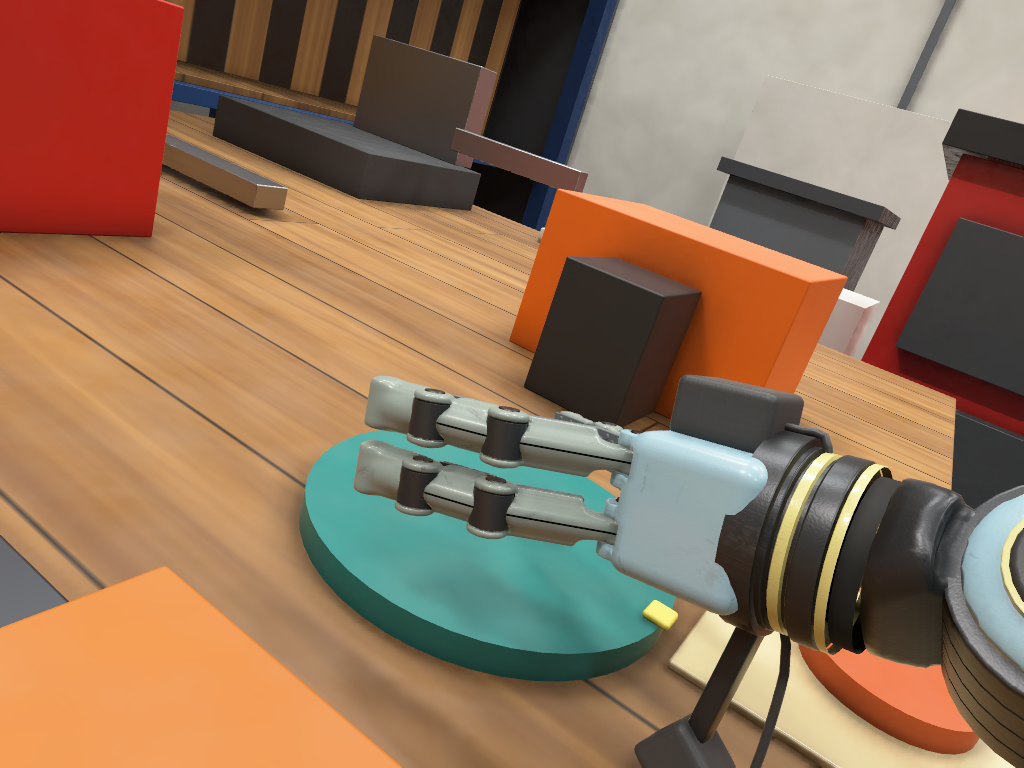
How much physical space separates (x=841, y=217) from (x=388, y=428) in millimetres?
3208

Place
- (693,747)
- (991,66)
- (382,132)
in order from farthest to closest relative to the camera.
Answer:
(991,66) → (382,132) → (693,747)

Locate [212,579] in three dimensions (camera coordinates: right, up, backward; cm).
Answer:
(-12.4, -8.1, -30.8)

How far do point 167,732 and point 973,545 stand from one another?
0.676 feet

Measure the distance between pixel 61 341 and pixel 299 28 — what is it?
207.5 centimetres

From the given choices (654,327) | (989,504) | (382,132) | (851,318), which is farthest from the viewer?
(851,318)

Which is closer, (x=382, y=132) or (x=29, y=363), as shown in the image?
(x=29, y=363)

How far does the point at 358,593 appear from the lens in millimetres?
314

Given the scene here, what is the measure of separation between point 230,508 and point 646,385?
37.5 cm

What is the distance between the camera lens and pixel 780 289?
620 mm

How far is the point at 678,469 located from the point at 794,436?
4.1cm

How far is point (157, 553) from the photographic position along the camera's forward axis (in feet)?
1.026

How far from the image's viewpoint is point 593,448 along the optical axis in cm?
26.0

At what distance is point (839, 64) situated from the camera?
534.4 centimetres

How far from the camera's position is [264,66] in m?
2.182

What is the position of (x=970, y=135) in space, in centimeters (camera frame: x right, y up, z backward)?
(89.3, 48.4, -144.7)

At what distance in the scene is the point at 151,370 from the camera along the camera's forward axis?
0.464m

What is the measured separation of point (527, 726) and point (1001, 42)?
6043 mm

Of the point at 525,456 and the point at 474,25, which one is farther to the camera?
the point at 474,25

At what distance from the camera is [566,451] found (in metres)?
0.260

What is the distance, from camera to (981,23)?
488.8cm

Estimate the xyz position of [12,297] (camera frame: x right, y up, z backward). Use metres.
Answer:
(-0.337, 0.058, -0.501)

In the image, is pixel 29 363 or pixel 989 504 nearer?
pixel 989 504
